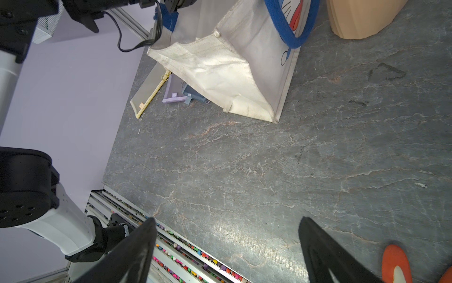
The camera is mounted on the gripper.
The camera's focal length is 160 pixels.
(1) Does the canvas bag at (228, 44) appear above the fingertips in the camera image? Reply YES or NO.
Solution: YES
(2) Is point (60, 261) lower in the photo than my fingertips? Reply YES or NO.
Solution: YES
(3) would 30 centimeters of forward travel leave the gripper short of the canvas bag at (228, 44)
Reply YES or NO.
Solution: NO
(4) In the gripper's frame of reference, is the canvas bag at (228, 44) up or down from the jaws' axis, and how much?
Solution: 9.5 centimeters up
